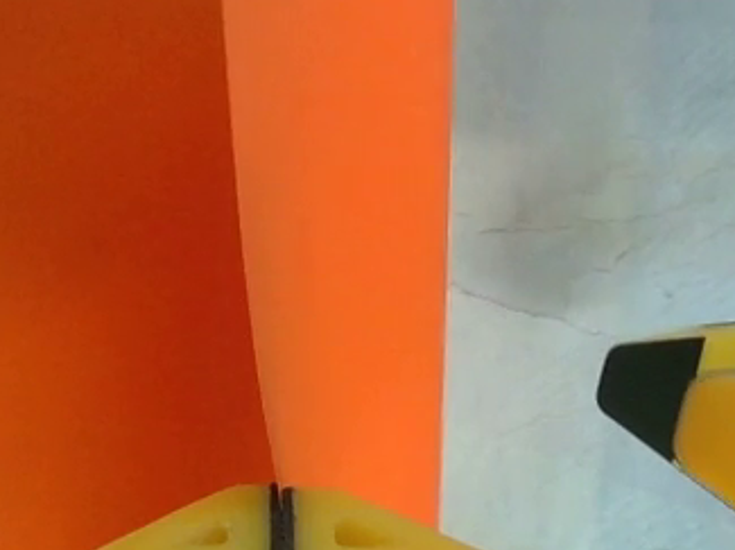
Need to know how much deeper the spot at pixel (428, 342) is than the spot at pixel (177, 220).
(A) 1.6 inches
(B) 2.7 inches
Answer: B
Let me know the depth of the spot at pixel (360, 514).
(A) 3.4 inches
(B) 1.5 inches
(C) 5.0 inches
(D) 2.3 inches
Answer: A
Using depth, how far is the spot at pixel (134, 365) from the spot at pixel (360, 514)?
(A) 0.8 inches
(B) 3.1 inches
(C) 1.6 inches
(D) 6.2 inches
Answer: B
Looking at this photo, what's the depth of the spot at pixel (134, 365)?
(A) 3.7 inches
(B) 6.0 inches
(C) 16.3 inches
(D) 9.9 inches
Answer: B
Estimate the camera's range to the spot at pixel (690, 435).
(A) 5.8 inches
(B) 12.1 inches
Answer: A
